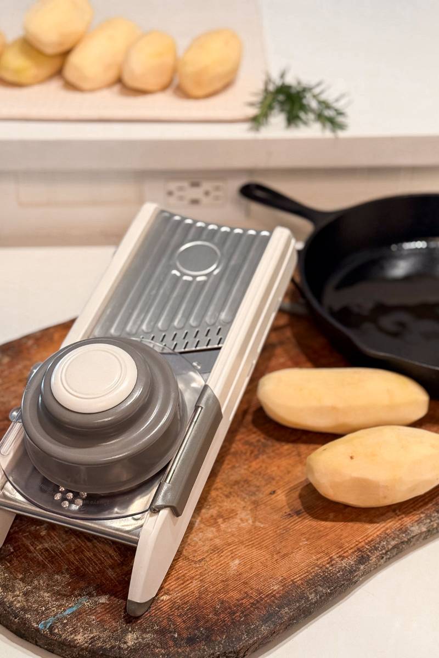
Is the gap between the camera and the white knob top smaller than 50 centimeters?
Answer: No
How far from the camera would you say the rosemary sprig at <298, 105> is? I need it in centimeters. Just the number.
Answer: 98.5
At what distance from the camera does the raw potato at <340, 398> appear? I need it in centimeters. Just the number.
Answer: 78.8
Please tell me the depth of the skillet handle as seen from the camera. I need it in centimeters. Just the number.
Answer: 95.8
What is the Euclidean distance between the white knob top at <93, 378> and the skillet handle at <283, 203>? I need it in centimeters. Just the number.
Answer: 33.7
